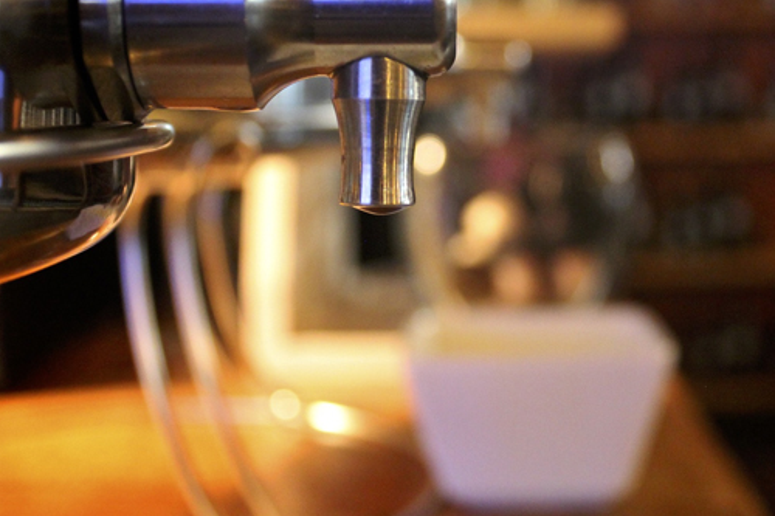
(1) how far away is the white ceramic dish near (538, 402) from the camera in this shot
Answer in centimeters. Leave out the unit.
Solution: 62.6
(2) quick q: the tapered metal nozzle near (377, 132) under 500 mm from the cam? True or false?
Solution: True
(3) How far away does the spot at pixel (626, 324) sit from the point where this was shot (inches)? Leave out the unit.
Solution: 26.9
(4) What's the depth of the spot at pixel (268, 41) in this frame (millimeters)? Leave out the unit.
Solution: 313
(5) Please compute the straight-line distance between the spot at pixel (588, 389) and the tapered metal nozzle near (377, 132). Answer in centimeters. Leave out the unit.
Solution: 33.7
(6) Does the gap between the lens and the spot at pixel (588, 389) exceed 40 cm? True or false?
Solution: True
